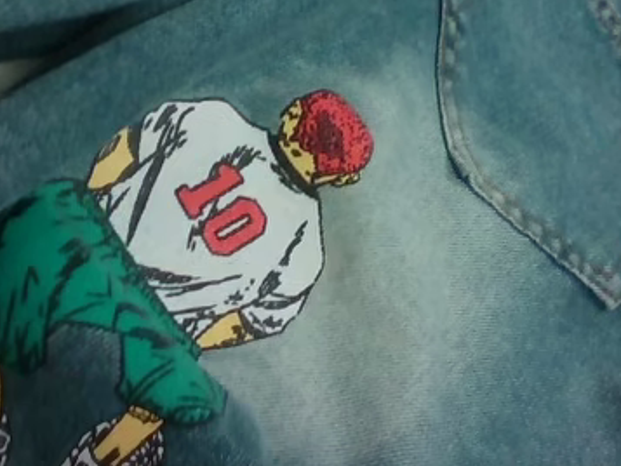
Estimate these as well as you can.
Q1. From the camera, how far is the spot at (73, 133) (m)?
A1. ~0.216m

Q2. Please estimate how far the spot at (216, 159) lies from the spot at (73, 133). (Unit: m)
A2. ~0.044m

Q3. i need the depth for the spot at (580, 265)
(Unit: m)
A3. ~0.333m

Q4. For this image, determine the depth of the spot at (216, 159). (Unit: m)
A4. ~0.251m

